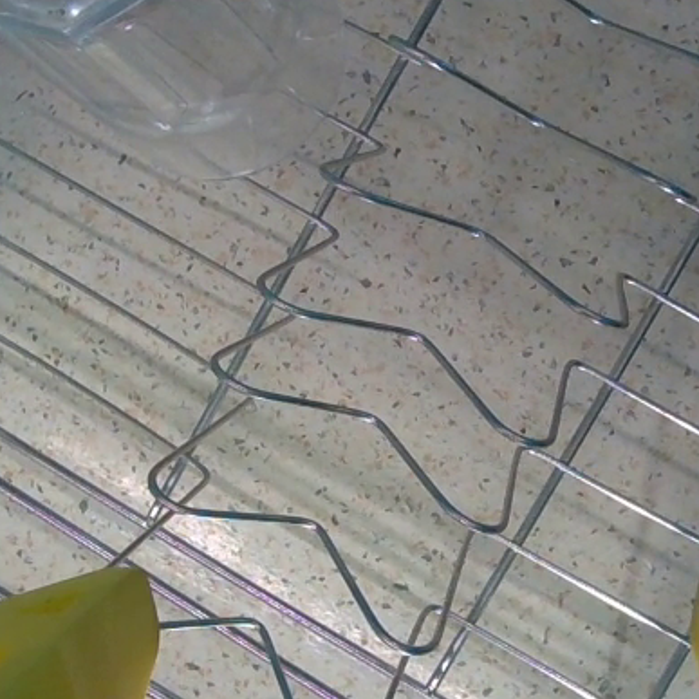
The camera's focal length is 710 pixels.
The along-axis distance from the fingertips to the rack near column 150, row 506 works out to 14 cm.
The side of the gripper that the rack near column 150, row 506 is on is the left.
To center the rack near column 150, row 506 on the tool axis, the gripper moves 10 cm to the left and 10 cm down.
